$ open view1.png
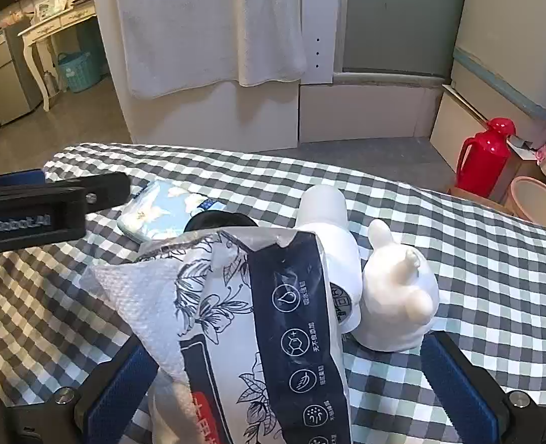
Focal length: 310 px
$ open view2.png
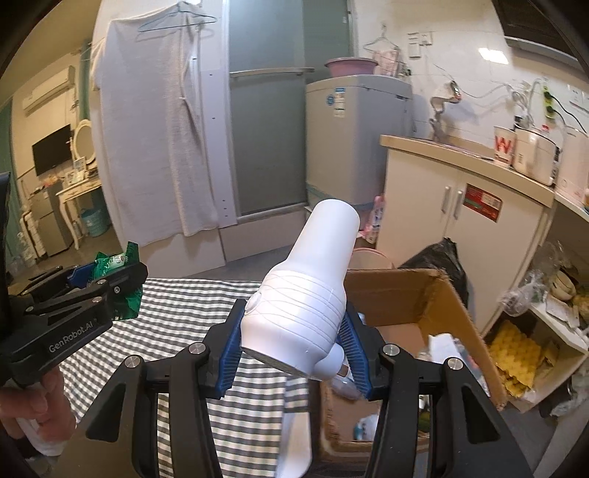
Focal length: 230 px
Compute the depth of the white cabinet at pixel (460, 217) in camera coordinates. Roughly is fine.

25 inches.

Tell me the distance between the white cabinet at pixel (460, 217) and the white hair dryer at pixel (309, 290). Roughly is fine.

32 inches.

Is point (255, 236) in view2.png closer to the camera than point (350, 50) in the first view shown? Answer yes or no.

No.

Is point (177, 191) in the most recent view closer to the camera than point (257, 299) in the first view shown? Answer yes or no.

No.

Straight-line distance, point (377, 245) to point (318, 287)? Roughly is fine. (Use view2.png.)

43 inches.

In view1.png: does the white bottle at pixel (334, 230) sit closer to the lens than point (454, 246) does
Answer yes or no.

Yes.

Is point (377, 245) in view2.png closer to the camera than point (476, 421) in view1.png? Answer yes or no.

No.

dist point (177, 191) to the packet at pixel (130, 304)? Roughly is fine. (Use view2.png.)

42 inches.

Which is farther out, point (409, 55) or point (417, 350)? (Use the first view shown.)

Point (409, 55).

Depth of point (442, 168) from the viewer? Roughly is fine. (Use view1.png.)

43 inches.

